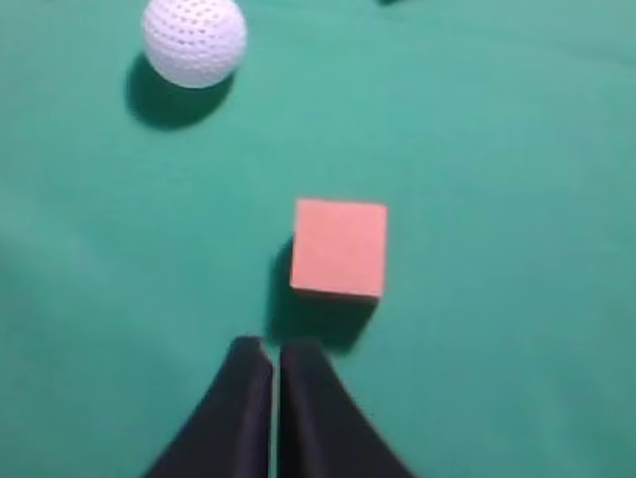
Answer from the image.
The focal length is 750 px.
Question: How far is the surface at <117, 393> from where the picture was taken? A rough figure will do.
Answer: 28 cm

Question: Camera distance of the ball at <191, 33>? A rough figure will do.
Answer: 27 cm

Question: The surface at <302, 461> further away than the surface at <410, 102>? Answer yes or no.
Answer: no

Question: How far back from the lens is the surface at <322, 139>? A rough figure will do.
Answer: 30 cm

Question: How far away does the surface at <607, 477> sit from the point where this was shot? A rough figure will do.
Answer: 27 cm

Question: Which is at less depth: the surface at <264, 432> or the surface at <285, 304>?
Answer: the surface at <264, 432>

